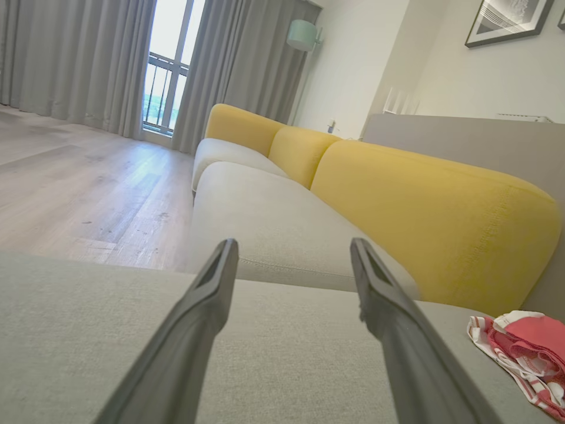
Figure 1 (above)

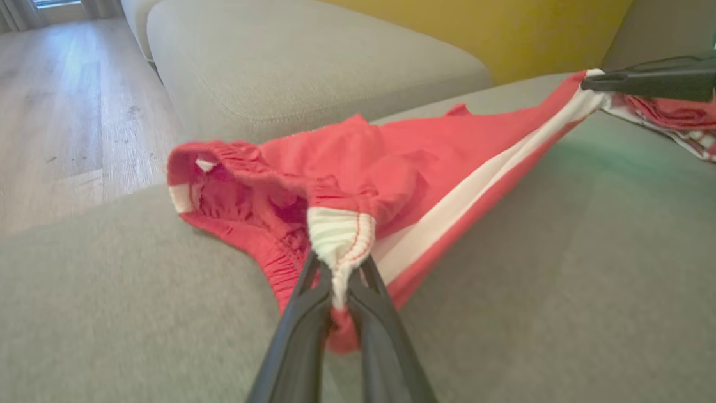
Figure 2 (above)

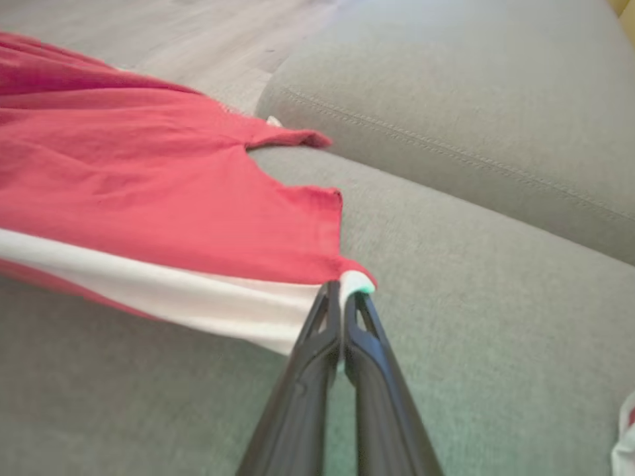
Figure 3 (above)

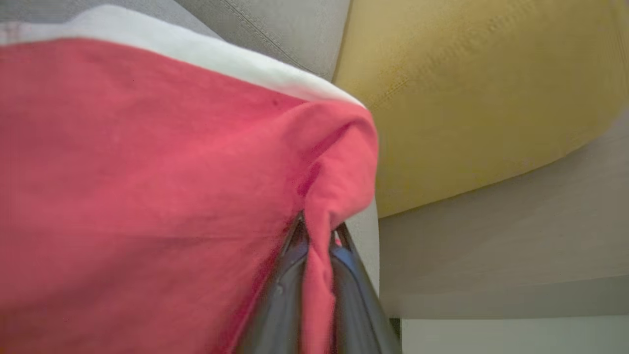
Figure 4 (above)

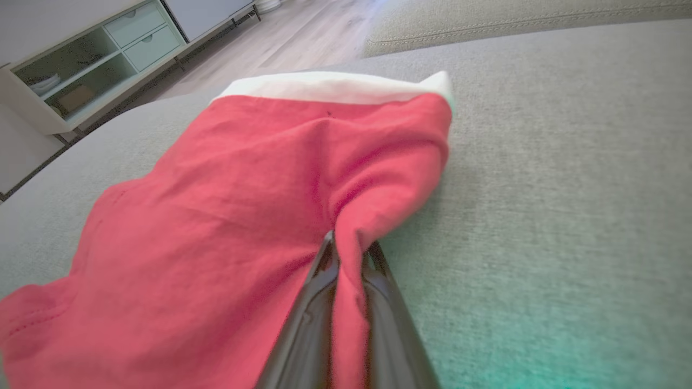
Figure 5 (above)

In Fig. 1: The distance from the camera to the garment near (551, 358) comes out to 32.7 centimeters.
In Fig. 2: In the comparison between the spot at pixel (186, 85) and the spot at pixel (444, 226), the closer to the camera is the spot at pixel (444, 226).
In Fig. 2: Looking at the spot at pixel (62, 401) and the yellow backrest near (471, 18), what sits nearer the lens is the spot at pixel (62, 401).
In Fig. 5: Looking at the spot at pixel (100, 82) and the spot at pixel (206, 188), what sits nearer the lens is the spot at pixel (206, 188).
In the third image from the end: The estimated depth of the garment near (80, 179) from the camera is 18.5 centimeters.
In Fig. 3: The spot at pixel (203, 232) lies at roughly 16.9 centimeters from the camera.
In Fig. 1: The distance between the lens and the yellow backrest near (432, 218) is 81.3 centimeters.
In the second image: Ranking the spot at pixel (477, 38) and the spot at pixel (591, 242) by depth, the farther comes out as the spot at pixel (477, 38).
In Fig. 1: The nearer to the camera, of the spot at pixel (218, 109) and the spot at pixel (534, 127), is the spot at pixel (534, 127).
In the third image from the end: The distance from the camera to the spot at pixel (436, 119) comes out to 35.5 centimeters.
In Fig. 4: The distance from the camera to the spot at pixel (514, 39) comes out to 26.3 centimeters.
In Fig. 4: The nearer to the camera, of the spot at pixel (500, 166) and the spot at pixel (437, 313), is the spot at pixel (500, 166).
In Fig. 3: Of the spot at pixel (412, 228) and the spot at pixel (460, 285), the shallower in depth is the spot at pixel (460, 285).
